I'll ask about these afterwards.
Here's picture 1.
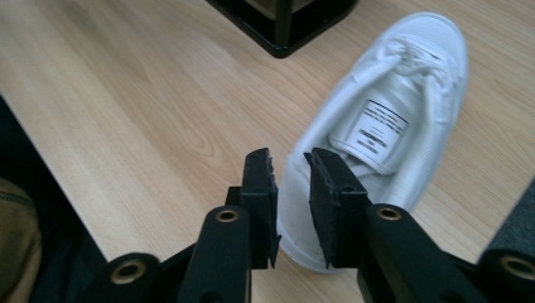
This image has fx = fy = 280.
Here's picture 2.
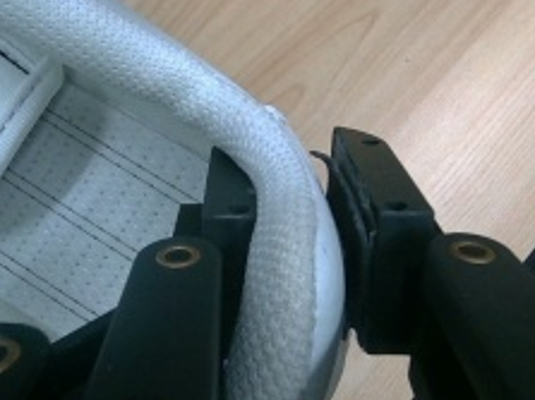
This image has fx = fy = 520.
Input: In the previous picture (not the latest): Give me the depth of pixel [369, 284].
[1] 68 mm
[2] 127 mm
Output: 1
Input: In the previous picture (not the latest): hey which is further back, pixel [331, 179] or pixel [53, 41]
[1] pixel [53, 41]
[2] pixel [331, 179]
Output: 1
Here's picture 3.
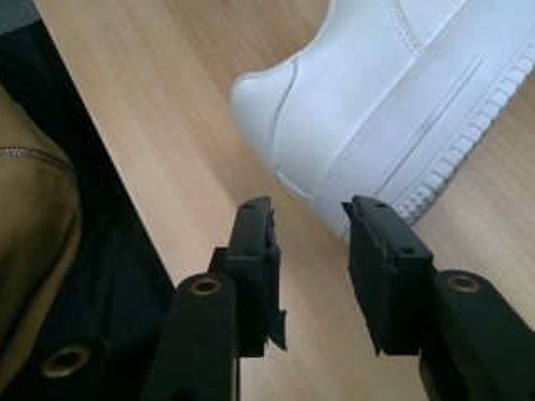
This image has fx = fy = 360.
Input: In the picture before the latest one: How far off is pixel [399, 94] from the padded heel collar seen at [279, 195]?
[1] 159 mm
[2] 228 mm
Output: 1
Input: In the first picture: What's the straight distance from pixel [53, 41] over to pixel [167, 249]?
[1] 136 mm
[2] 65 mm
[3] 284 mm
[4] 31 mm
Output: 3
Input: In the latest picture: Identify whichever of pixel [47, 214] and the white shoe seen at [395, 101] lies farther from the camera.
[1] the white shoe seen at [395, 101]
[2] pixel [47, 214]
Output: 2
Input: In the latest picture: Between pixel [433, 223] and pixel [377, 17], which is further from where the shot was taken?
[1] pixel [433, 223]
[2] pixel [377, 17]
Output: 1
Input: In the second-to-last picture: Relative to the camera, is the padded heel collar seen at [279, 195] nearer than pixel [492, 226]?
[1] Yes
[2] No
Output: 1
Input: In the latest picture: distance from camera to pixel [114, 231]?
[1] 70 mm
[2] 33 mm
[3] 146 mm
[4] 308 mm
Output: 4
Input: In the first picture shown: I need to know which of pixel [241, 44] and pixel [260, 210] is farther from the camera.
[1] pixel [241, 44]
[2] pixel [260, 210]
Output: 1
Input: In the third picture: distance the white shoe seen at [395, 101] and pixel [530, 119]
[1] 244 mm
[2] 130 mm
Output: 2
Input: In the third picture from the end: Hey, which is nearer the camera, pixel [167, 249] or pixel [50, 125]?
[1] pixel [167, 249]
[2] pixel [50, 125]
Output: 1
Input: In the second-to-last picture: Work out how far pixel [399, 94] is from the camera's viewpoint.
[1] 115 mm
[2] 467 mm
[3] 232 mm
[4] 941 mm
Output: 3
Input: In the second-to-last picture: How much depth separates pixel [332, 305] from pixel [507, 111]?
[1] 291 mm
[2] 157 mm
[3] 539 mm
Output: 2
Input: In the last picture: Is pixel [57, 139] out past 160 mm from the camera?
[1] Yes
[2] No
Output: 1
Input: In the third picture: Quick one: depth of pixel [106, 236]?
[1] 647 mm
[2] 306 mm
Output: 2
